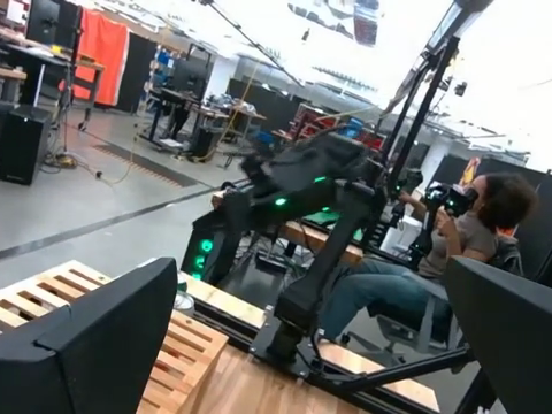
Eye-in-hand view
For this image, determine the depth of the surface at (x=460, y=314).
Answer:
roughly 9.8 centimeters
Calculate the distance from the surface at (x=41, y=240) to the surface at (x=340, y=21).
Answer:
roughly 437.9 centimeters
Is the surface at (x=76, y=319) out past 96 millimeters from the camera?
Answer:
no
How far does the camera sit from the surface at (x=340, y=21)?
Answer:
roughly 493.4 centimeters
